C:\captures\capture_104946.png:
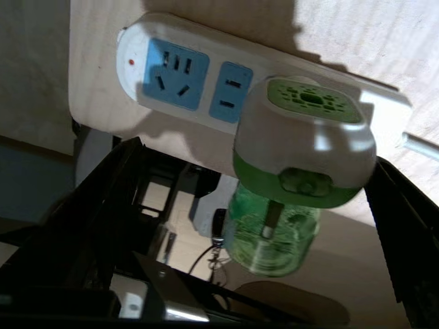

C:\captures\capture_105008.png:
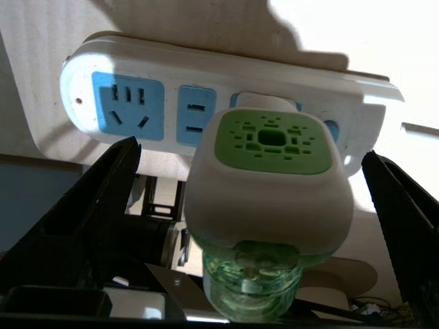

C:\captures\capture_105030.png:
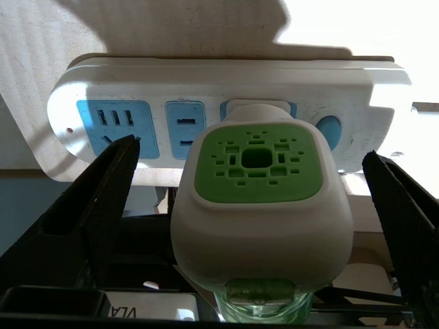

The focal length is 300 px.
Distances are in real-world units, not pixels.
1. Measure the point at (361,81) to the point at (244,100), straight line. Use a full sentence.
The 3D distance between the point at (361,81) and the point at (244,100) comes to 4.9 cm.
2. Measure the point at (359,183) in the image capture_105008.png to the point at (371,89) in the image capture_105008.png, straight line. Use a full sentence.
The real-world distance between the point at (359,183) in the image capture_105008.png and the point at (371,89) in the image capture_105008.png is approximately 7.9 cm.
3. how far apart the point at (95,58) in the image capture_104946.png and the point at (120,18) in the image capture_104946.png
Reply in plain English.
Straight-line distance, the point at (95,58) in the image capture_104946.png to the point at (120,18) in the image capture_104946.png: 3.4 cm.
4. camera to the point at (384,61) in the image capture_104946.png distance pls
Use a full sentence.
The point at (384,61) in the image capture_104946.png has a depth from the camera of 17.5 cm.
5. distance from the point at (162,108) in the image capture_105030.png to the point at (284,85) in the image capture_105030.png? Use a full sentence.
From the point at (162,108) in the image capture_105030.png to the point at (284,85) in the image capture_105030.png it is 5.2 cm.
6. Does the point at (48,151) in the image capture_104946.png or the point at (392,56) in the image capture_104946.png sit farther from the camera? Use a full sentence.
As for the point at (48,151) in the image capture_104946.png and the point at (392,56) in the image capture_104946.png, the farther away is the point at (48,151) in the image capture_104946.png.
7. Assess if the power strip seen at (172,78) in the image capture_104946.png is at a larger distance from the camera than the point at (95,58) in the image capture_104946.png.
no
